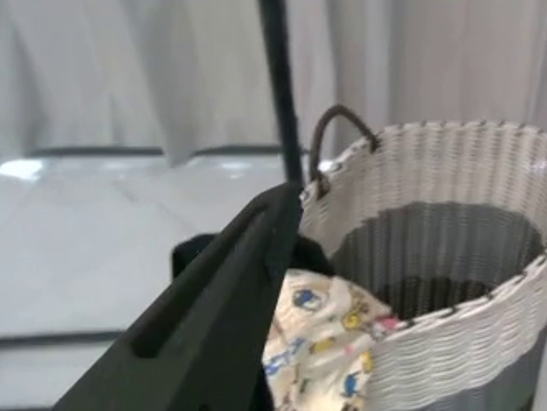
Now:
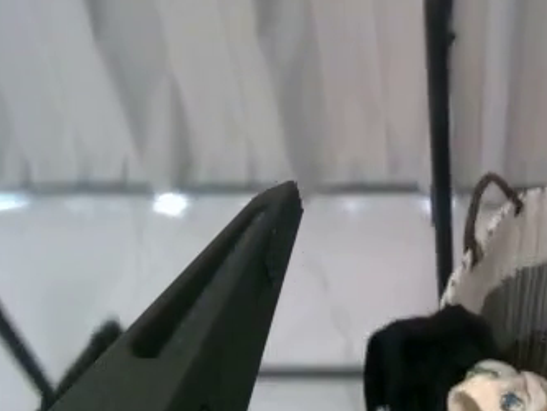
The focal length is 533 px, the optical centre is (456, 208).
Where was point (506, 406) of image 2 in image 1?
[299, 302]
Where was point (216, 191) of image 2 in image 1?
[74, 156]
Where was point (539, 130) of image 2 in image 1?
[425, 90]
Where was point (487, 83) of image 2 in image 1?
[367, 38]
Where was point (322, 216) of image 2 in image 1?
[198, 180]
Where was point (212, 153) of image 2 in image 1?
[69, 114]
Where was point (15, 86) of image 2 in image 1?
out of view
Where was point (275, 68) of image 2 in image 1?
[136, 18]
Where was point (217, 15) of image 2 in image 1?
out of view
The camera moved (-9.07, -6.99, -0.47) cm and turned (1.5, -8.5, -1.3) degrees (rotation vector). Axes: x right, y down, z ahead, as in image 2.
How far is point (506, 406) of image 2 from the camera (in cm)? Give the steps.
Same point in image 1: (299, 302)
Lens distortion: small
Corrected for the turn = (299, 302) rotated by (-1.5, 8.5, 1.3) degrees = (379, 311)
Shift in x = 379 - 506 = -127 px
Pixels from centre = 379 - 456 = -77 px
Depth = (focal length * move right - pixels from centre * move ahead) / shift = (533 * (-9.07) - (-77) * (-0.47)) / (-127) = (-4834.31 - 36.19) / (-127) = -4870.5 / (-127) = 38.4 cm
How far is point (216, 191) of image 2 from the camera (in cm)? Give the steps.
Same point in image 1: (74, 156)
Lens distortion: too large to triangulate
Depth ~ 154.5 cm
